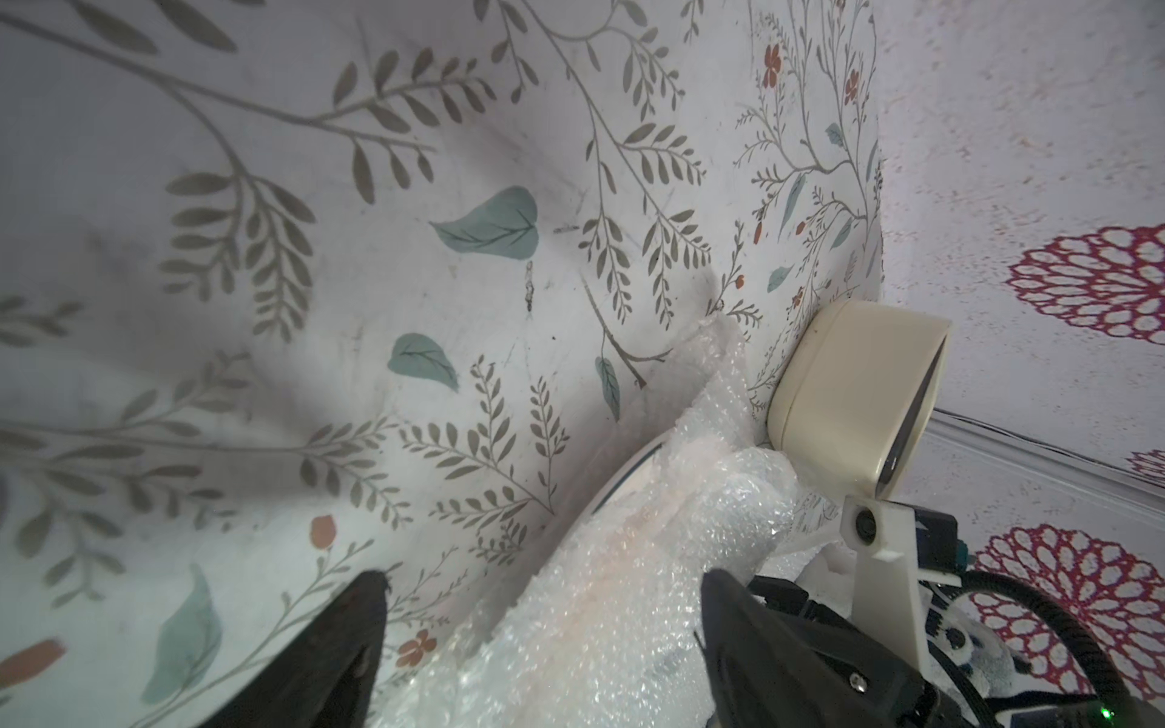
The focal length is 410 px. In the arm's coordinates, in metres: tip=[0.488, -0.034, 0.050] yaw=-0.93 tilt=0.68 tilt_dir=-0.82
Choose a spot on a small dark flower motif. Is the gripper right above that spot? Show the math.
Small dark flower motif: at (414, 648)
Going straight down, the gripper lands at: (462, 483)
Error right in the image ≈ -0.024 m
Error up in the image ≈ -0.053 m
Image right, in the arm's axes = (cos(yaw), sin(yaw)) = (cos(-0.93), sin(-0.93)) = (0.598, -0.802)
Image up, in the arm's axes = (-sin(yaw), cos(yaw)) = (0.802, 0.598)
Move = error right × image right + error up × image up = -0.024 × (0.598, -0.802) + (-0.053) × (0.802, 0.598) = (-0.057, -0.012) m
Goal = tip + move = (0.488, -0.034) + (-0.057, -0.012) = (0.431, -0.046) m
Distance to move = √((-0.057)² + (-0.012)²) = 0.058 m
Lined up (within 0.02 m)? 0.058 ≥ 0.02, so no
